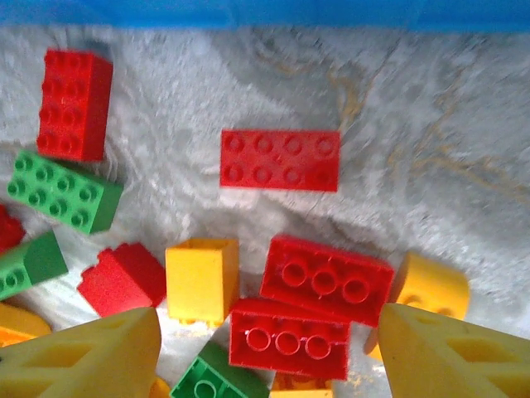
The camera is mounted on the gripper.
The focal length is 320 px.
Does a band rising from the image's bottom edge touch the flat red two-by-four brick located at (x=281, y=160) before it touches the yellow brick located at (x=200, y=281)? No.
If your eyes travel down the frame, which of the yellow brick located at (x=200, y=281) or the green brick located at (x=65, y=191) is the final one they meet? The yellow brick.
Is there more horizontal room between the green brick located at (x=65, y=191) and the right edge of the photo than between it and the left edge? Yes.
If a spotlight crossed the photo starting at the left edge, would it light the green brick located at (x=65, y=191) after or before lighting the centre? Before.
